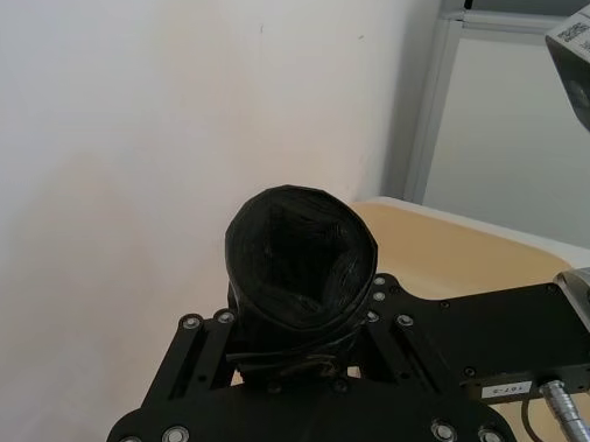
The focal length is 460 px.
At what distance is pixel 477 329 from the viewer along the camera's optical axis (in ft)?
0.642

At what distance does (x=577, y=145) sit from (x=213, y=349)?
2.922 ft

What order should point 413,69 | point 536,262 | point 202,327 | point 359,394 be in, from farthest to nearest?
1. point 413,69
2. point 536,262
3. point 202,327
4. point 359,394

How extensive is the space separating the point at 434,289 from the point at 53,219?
418mm

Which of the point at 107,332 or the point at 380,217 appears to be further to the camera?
the point at 380,217

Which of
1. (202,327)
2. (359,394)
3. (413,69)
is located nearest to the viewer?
(359,394)

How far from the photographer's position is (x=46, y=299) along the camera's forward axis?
0.634 ft

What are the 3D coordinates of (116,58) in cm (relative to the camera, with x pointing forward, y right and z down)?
(19.3, -7.6, -6.8)

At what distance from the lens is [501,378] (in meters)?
0.181

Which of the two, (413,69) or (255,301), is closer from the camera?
(255,301)

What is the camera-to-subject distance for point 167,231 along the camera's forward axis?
260mm

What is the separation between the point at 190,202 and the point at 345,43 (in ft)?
0.837

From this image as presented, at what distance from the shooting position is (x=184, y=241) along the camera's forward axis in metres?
0.279

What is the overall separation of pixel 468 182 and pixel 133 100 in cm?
83.4

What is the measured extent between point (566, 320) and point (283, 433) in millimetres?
154

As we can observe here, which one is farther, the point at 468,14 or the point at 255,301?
the point at 468,14

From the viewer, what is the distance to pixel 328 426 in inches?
4.30

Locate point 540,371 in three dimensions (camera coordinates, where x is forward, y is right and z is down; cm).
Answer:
(18.3, 9.8, 6.0)

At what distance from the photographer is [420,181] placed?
37.90 inches

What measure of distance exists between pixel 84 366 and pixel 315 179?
298 millimetres

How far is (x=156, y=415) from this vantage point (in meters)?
0.112

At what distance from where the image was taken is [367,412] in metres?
0.113

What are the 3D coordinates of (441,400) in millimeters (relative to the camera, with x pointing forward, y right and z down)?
(115, 37, 45)
